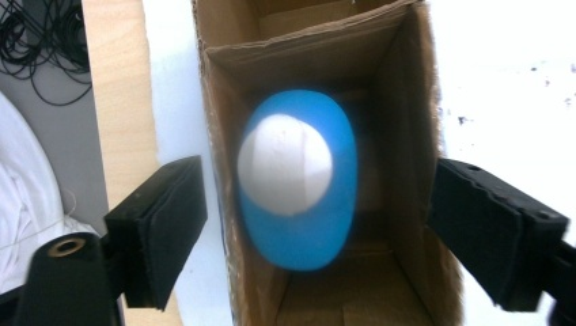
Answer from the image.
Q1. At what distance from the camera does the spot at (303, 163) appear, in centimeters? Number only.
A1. 9.7

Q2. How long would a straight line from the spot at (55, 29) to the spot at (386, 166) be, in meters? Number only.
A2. 1.260

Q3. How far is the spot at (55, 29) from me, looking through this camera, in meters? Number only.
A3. 1.007

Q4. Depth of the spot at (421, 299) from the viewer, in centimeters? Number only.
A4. 17.1

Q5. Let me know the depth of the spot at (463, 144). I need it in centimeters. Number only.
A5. 27.1

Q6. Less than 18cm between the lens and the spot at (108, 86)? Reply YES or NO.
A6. NO.

